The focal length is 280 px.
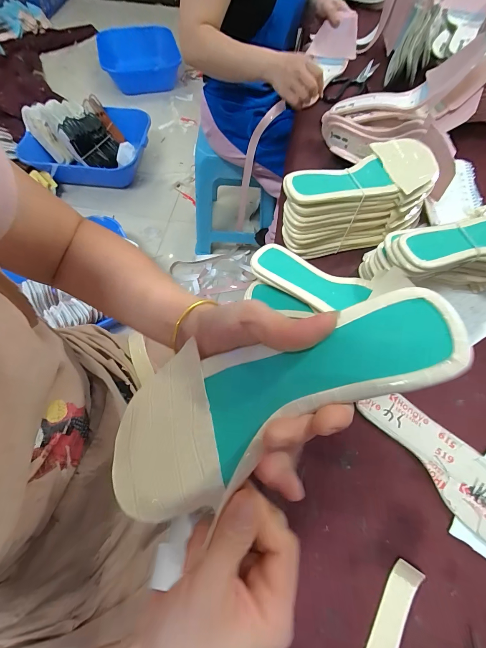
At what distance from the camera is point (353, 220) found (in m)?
0.424

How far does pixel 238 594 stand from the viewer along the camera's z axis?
0.515 ft

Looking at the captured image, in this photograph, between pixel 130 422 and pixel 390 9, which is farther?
pixel 390 9

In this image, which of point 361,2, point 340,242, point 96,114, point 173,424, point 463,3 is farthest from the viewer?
point 96,114

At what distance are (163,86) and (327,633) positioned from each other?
8.366ft

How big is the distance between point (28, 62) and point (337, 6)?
221.3cm

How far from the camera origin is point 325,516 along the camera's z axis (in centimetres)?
31.6

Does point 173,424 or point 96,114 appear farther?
point 96,114

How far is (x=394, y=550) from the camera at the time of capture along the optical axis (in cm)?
30.1

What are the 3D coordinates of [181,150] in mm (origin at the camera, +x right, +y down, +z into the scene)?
(-352, -995, 1629)

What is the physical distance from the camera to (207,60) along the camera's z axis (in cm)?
60.4

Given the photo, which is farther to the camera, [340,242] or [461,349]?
[340,242]

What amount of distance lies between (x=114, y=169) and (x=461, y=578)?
67.64 inches

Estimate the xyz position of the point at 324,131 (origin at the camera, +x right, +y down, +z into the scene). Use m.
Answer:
(0.170, -0.402, 0.591)

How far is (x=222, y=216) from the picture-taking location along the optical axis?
4.828ft

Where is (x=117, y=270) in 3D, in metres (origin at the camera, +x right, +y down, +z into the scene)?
(-0.117, -0.050, 0.264)

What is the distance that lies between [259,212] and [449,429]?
4.153 ft

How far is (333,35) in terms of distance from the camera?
71.1 cm

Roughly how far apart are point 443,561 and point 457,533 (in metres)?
0.033

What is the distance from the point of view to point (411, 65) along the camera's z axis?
66.4cm

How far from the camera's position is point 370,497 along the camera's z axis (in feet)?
1.061

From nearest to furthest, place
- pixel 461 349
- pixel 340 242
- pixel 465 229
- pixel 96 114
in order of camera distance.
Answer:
pixel 461 349
pixel 465 229
pixel 340 242
pixel 96 114

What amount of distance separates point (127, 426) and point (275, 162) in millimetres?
846
